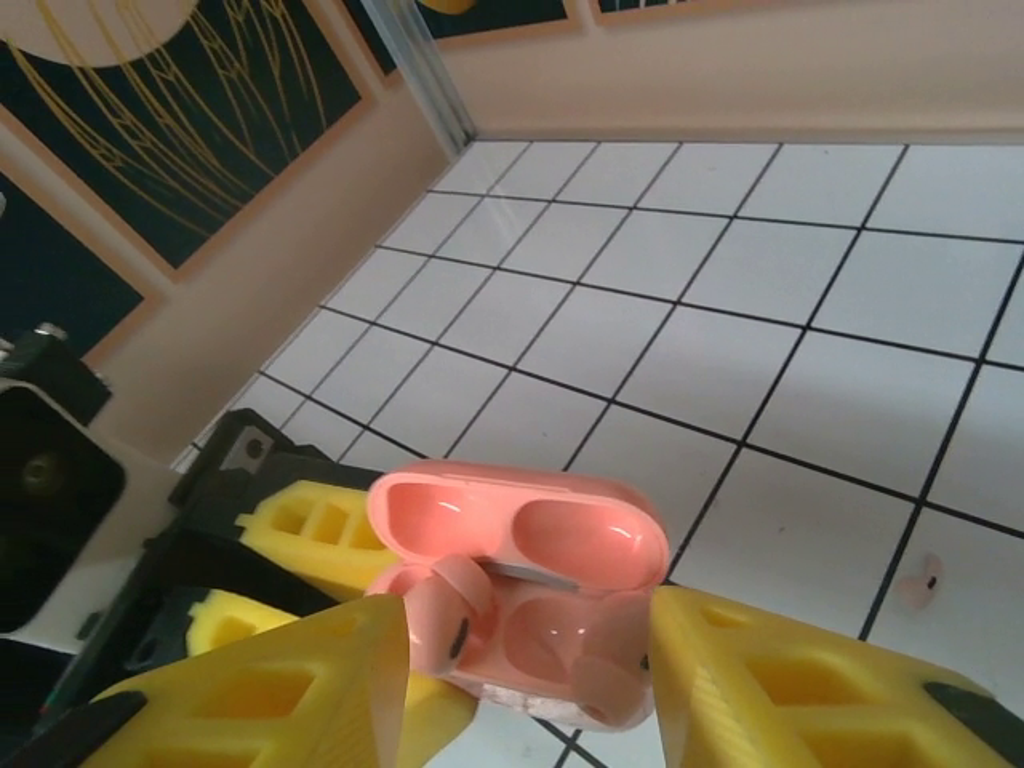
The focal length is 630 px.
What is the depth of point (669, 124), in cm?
67.2
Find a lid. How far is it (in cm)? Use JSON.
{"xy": [578, 528], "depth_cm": 11.7}
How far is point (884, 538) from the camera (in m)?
0.326
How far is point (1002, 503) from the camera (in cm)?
31.3
